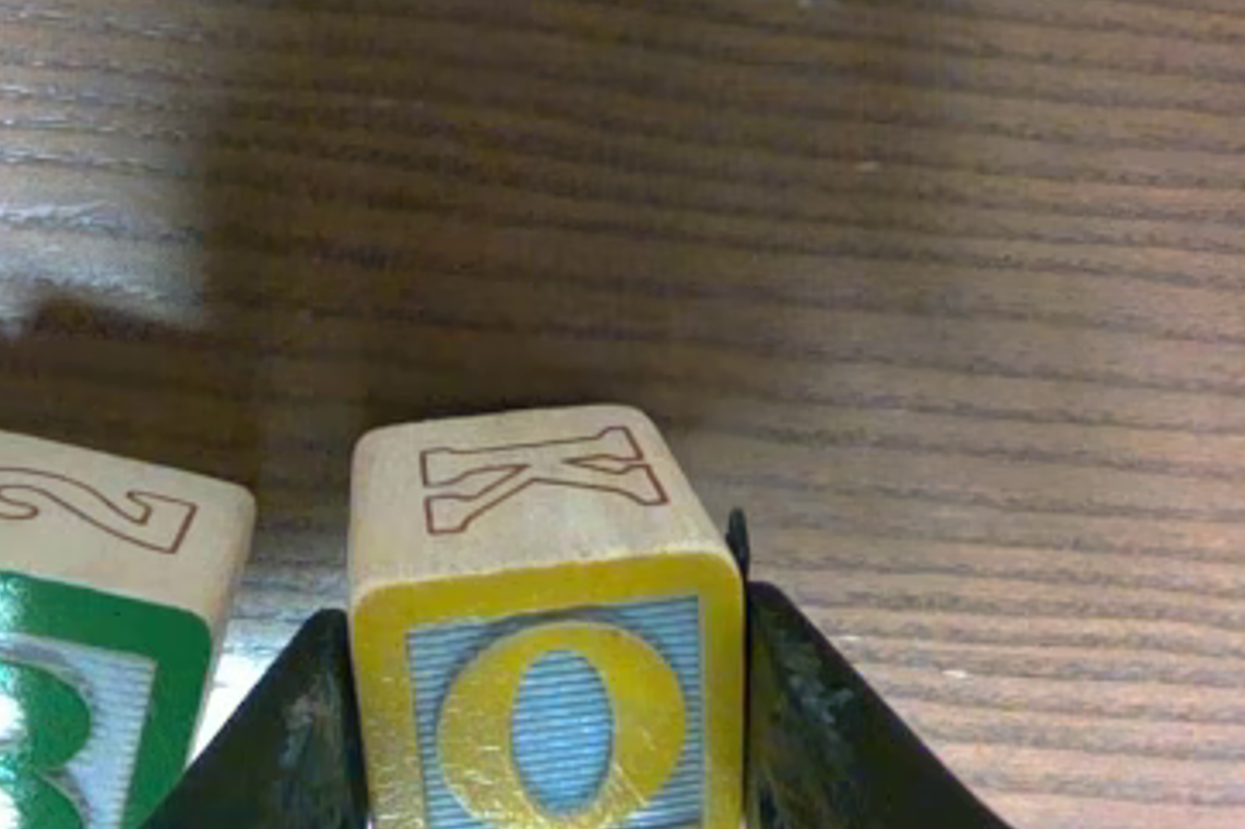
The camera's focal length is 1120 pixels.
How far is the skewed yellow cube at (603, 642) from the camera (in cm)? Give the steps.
Actual size ~ 3.0 cm
Opposite edges: (357, 660), (741, 632)
Size in pixels = sqrt((741 - 357)**2 + (660 - 632)**2) = 385 px
Distance from the camera = focal length * actual size / size in pixels = 1120 * 3.0 / 385 = 8.7 cm
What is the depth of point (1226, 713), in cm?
13.0
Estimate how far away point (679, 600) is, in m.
0.087
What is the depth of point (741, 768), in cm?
9.0
